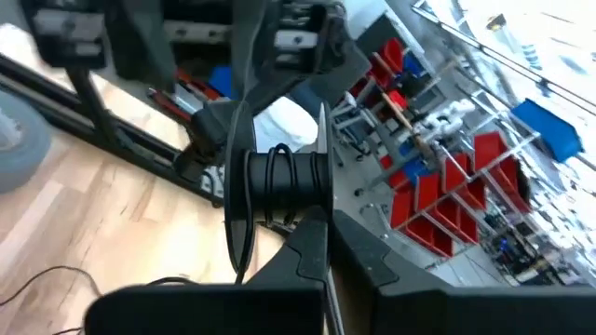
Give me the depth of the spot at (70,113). Around 47.3 cm
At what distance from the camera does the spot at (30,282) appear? Around 31.9 cm
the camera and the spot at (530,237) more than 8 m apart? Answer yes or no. No
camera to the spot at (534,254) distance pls Around 384.1 cm
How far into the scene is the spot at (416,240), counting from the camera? Around 322.3 cm
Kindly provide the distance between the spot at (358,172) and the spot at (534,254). Around 246.1 cm
